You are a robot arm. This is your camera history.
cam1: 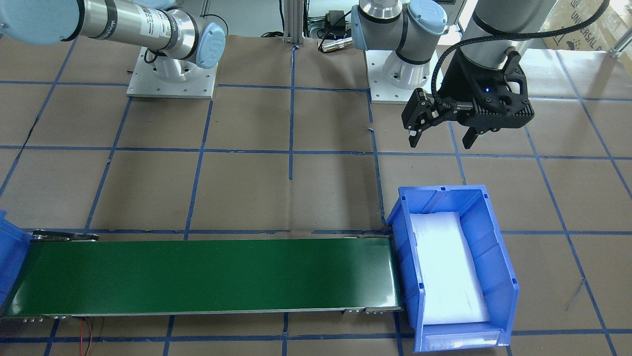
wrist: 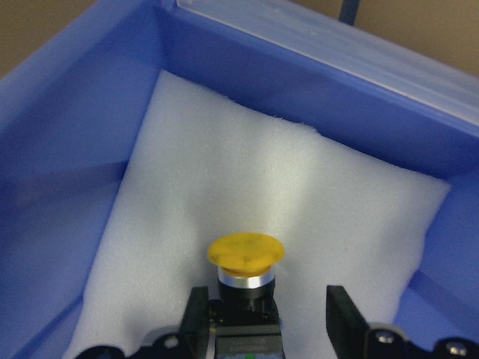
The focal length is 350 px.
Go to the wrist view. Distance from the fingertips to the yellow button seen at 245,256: 1.0 in.
